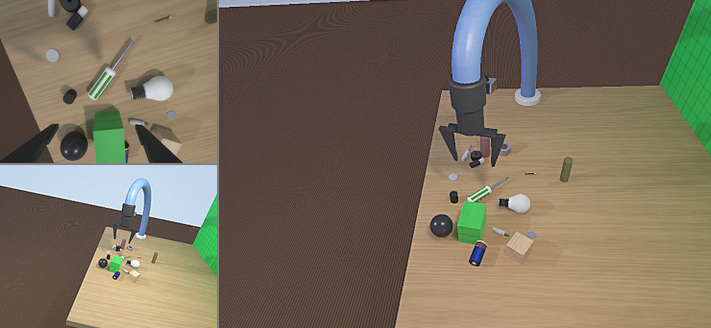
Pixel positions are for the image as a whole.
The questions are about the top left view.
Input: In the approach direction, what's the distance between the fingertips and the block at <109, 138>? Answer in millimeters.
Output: Around 75 millimeters
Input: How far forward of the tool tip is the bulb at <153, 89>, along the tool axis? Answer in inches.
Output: Around 4.0 inches
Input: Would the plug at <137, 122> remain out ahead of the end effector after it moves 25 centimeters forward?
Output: No
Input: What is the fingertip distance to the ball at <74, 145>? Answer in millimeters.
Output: Around 140 millimeters
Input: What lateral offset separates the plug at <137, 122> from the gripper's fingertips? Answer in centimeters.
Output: Right: 7.4 centimeters
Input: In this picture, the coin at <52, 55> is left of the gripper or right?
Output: Left
